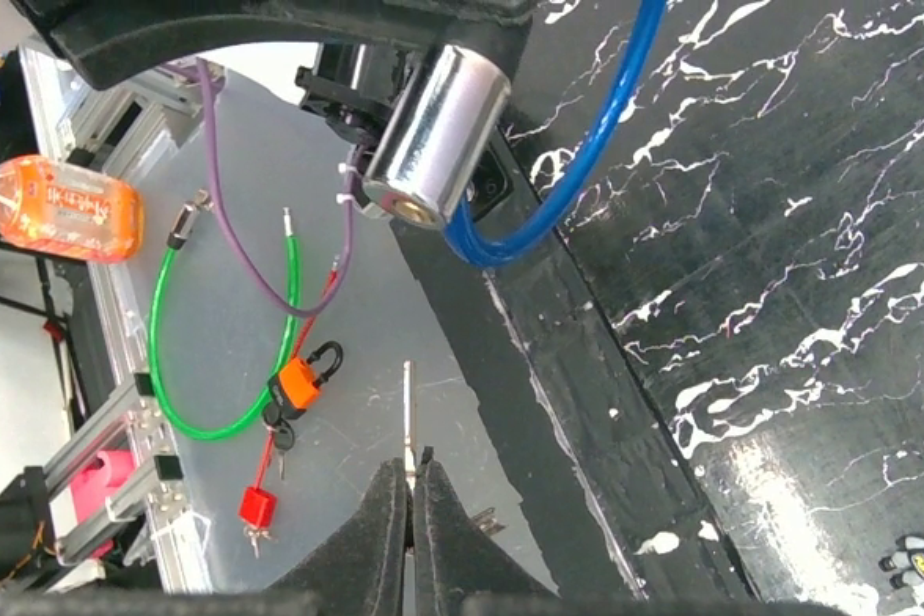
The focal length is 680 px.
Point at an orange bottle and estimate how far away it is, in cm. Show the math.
Location: (65, 211)
Opposite edges: (52, 254), (71, 165)
Span in the image = sqrt((71 - 52)**2 + (254 - 165)**2) = 91 px
Actual span ~ 10.5 cm
Depth = focal length * actual span / span in the image = 680 * 10.5 / 91 = 78.5 cm
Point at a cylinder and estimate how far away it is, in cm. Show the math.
Location: (454, 98)
Opposite edges: (397, 217), (476, 52)
Span in the image = sqrt((476 - 397)**2 + (217 - 52)**2) = 183 px
Actual span ~ 4.4 cm
Depth = focal length * actual span / span in the image = 680 * 4.4 / 183 = 16.3 cm
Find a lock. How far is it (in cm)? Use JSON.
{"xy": [296, 384], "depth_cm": 63.3}
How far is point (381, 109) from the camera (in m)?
0.459
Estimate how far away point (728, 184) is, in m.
0.427
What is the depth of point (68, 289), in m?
2.647
